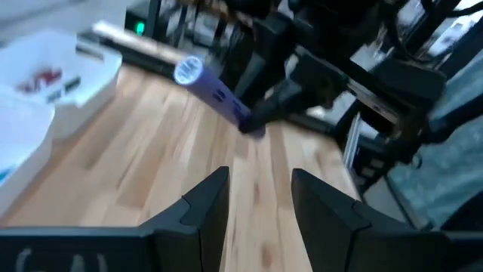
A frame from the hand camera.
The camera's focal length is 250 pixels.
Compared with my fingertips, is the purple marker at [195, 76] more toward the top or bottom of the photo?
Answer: Top
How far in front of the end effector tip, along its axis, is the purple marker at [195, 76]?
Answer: 1.6in
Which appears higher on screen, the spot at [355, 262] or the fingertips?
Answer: The fingertips
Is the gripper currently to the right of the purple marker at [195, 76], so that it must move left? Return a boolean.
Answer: True
